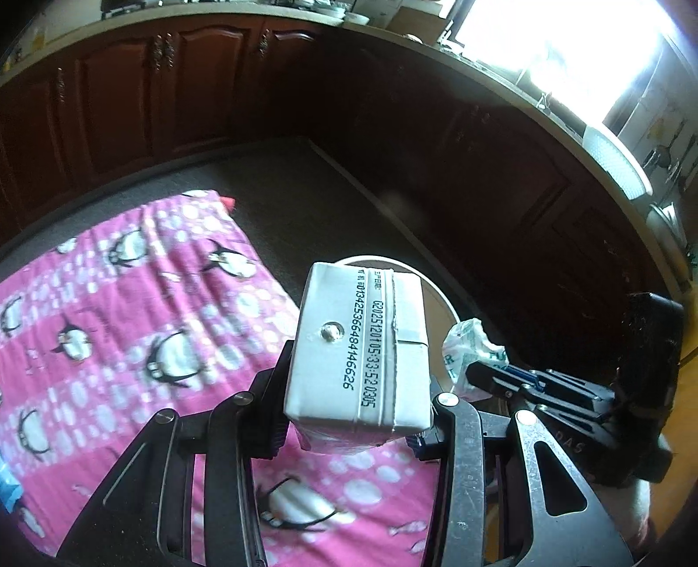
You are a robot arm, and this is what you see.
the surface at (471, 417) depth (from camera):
0.066 metres.
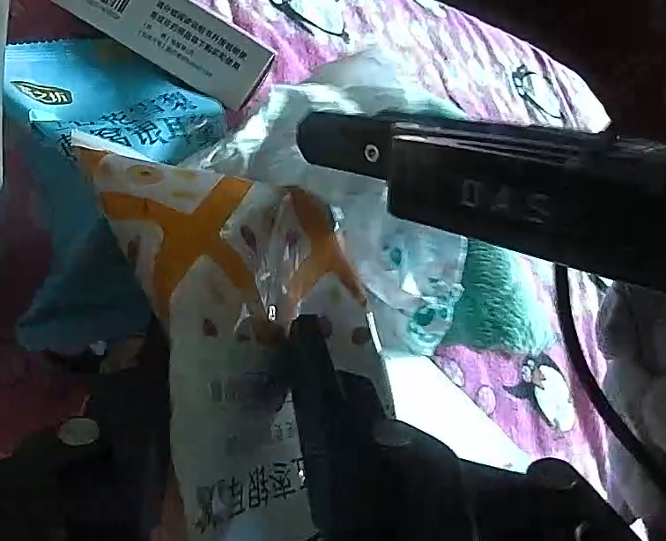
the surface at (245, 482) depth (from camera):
0.101 metres.
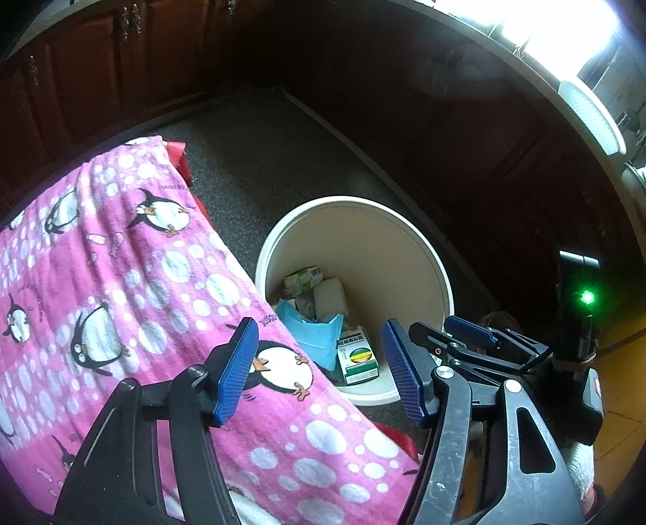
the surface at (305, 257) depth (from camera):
0.437 metres.
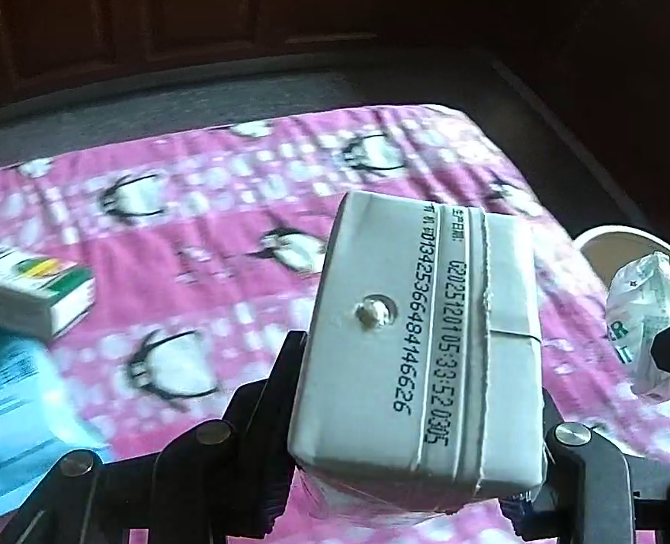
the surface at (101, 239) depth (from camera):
0.293 metres.
